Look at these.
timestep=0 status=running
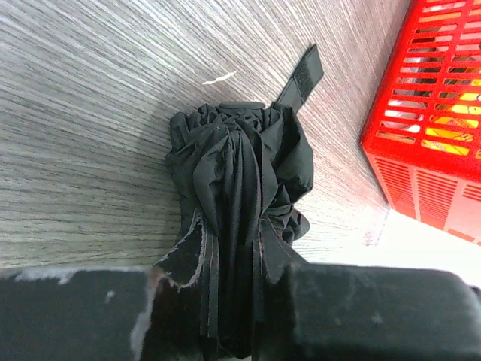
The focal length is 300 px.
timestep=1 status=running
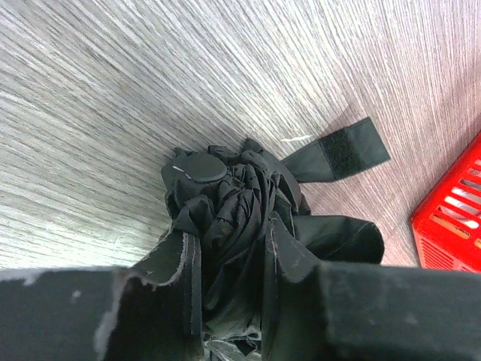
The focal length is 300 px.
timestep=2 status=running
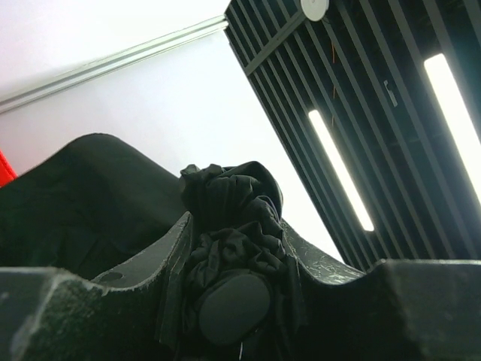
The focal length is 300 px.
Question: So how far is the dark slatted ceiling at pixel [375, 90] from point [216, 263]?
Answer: Roughly 222.6 cm.

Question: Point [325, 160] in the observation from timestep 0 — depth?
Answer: Roughly 30.0 cm.

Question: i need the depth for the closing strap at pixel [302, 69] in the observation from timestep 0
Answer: Roughly 21.5 cm.

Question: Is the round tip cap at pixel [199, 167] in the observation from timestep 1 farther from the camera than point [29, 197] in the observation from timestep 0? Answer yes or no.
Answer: Yes.

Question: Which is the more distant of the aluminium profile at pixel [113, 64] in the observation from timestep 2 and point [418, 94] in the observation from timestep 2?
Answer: Point [418, 94] in the observation from timestep 2.

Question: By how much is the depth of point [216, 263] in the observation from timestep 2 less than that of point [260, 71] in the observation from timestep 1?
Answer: 5.3 cm.

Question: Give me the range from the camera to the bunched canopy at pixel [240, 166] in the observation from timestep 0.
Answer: Roughly 11.7 cm.

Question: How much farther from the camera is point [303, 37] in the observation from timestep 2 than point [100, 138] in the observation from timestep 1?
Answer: 210.7 cm.

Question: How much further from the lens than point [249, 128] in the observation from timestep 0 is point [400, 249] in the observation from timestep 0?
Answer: Roughly 57.5 cm.

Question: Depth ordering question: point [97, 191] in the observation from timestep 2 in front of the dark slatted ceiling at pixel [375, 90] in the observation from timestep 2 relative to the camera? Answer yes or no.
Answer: Yes.

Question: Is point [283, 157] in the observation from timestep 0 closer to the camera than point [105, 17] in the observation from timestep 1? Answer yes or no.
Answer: No.

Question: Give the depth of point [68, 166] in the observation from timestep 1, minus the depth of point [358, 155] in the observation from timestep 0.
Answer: -27.3 cm.

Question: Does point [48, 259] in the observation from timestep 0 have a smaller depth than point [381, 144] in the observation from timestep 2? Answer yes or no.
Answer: Yes.

